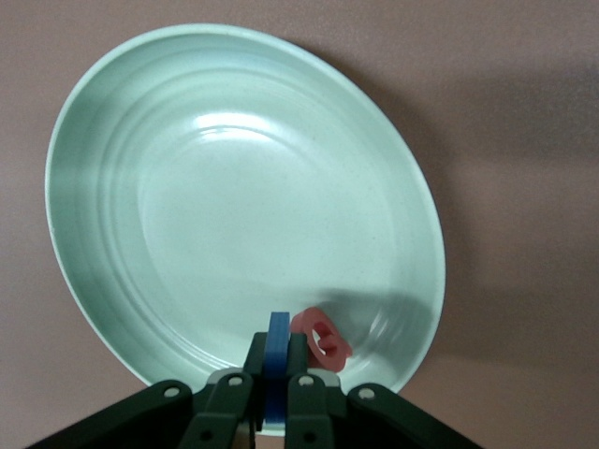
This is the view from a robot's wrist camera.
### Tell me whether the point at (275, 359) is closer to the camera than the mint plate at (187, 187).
yes

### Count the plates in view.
One plate

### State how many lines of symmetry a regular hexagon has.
A regular hexagon has six lines of symmetry.

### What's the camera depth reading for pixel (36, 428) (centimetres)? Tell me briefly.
About 32.4 centimeters.

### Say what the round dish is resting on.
It is resting on a plain brownish surface.

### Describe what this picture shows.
A black gripper with a blue piece between its jaws reaches over a pale green plate on a brownish surface, next to a small reddish-pink object.

